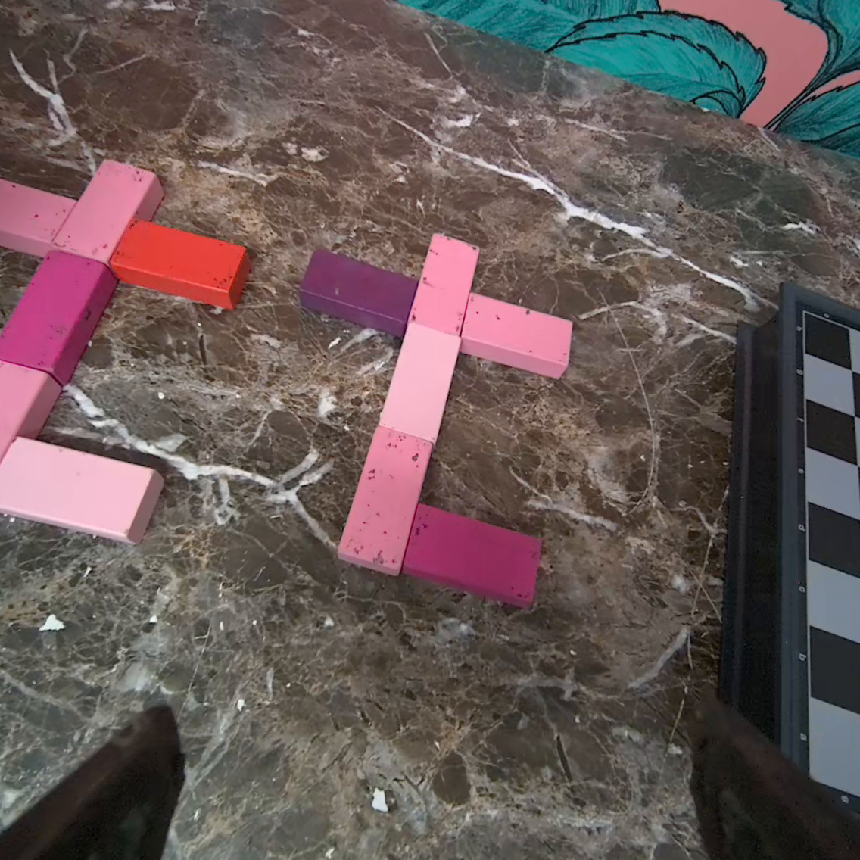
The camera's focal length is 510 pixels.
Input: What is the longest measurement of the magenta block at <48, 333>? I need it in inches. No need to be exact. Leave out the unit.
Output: 2
